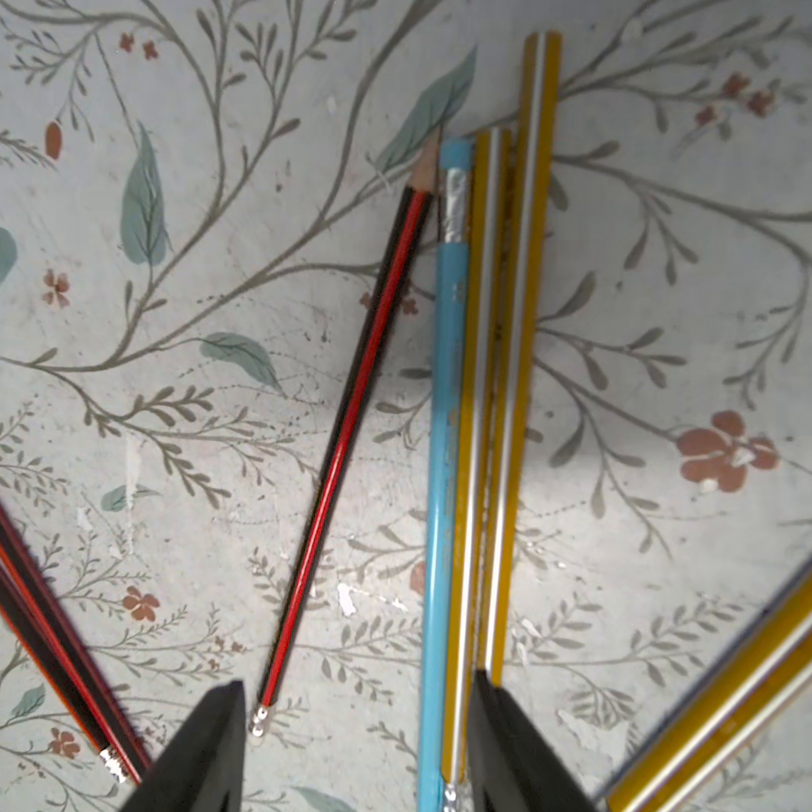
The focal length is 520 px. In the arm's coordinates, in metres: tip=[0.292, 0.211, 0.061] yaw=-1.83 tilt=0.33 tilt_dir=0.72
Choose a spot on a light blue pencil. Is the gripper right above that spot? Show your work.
Light blue pencil: pixel (443, 488)
Spot straight below the gripper: (418, 555)
Gap right in the picture ≈ 0.006 m
Gap up in the picture ≈ 0.022 m
Picture right, in the arm's axes = (cos(yaw), sin(yaw)) = (cos(-1.83), sin(-1.83)) = (-0.256, -0.967)
Picture up, in the arm's axes = (-sin(yaw), cos(yaw)) = (0.967, -0.256)
Move = gap right × picture right + gap up × picture up = 0.006 × (-0.256, -0.967) + 0.022 × (0.967, -0.256) = (0.020, -0.011) m
New position = tip + move = (0.292, 0.211) + (0.020, -0.011) = (0.312, 0.200) m
Distance to move = √(0.020² + (-0.011)²) = 0.023 m
Lined up (within 0.02 m)? 0.023 ≥ 0.02, so no
